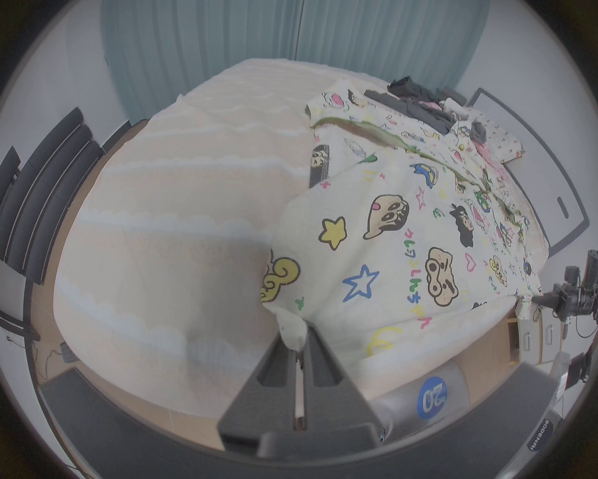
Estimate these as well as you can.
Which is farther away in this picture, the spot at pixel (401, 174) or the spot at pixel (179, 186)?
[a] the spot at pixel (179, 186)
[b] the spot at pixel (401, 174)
b
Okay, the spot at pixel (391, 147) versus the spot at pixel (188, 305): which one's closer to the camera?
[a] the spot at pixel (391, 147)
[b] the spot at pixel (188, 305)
b
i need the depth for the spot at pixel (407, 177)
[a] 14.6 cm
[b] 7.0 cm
a
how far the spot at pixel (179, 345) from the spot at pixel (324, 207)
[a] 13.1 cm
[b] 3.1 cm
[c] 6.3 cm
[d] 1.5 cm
a
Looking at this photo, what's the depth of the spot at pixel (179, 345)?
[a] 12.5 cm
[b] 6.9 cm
b
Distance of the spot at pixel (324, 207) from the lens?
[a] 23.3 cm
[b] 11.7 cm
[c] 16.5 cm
b
